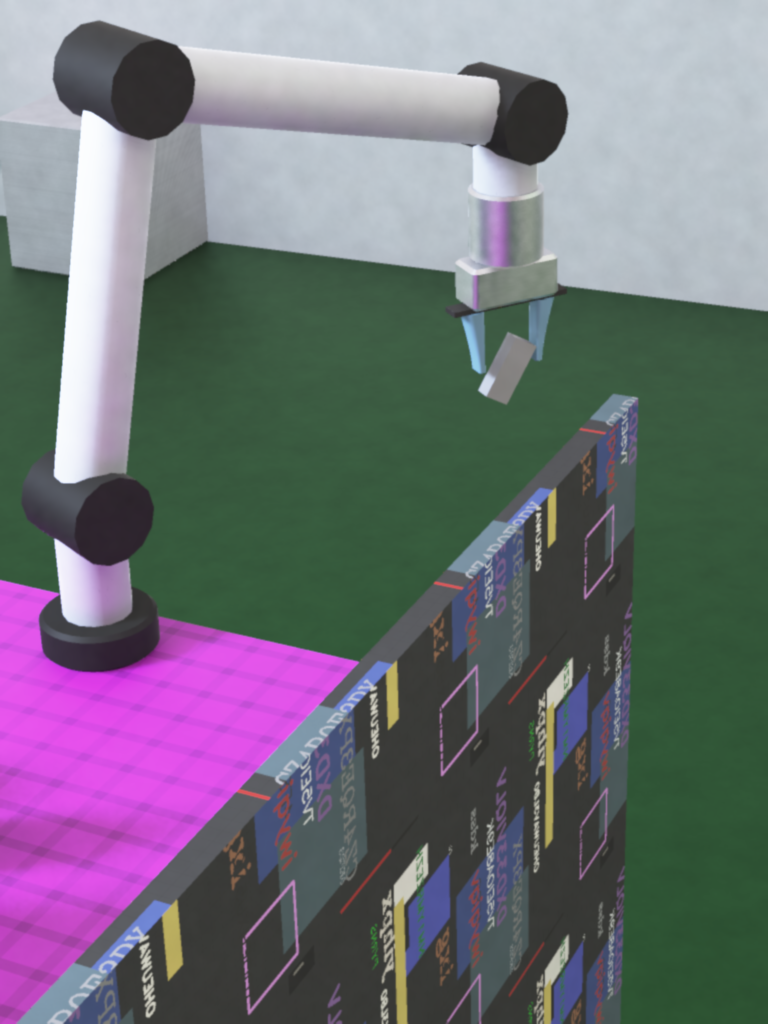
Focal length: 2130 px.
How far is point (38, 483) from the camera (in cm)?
180.3
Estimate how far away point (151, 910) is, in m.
1.070
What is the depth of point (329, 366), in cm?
408.5
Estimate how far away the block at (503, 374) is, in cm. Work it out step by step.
True size ≈ 6.5 cm
Edges: (492, 398), (522, 338)
Size in pixels = √((522 - 492)² + (398 - 338)²) = 67 px
Depth = focal length · true size / size in pixels = 2130 · 6.5 / 67 = 206.6 cm
